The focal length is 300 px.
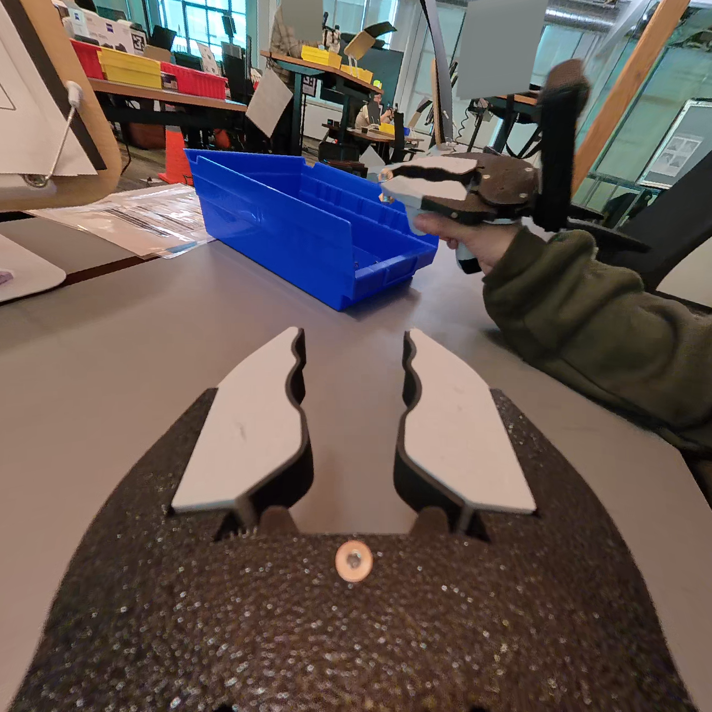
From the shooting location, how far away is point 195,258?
380 millimetres

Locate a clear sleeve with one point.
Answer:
[135, 216]

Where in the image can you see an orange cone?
[175,154]

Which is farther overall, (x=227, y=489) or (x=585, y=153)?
(x=585, y=153)

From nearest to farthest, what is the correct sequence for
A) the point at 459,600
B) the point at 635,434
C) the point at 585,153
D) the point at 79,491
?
the point at 459,600 < the point at 79,491 < the point at 635,434 < the point at 585,153

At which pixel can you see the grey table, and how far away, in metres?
(115, 346), 0.242 metres

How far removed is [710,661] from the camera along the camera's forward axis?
0.15m

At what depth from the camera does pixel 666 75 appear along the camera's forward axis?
4382mm

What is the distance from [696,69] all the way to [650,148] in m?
1.00

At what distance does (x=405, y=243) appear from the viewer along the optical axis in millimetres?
459

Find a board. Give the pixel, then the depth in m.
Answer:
[42,127], 0.211 m

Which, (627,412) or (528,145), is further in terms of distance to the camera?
(528,145)

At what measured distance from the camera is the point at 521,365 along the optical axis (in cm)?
33.5

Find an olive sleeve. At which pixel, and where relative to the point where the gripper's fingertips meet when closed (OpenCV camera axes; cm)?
(577, 308), offset (21.4, -3.5, 14.4)

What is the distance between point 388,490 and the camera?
7.59 inches

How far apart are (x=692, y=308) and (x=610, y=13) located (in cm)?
449.0

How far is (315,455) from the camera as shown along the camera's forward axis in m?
0.20

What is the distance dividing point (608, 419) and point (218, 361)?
0.37 meters

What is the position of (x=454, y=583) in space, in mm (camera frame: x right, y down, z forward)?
(15, 35, 46)

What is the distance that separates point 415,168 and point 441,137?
0.89 metres

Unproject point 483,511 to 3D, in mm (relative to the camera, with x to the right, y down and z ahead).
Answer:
(26, 32, 61)

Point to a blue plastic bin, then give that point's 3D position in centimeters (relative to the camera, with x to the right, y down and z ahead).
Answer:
(293,231), at (-6.9, -13.6, 32.6)

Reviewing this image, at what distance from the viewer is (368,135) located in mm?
3688
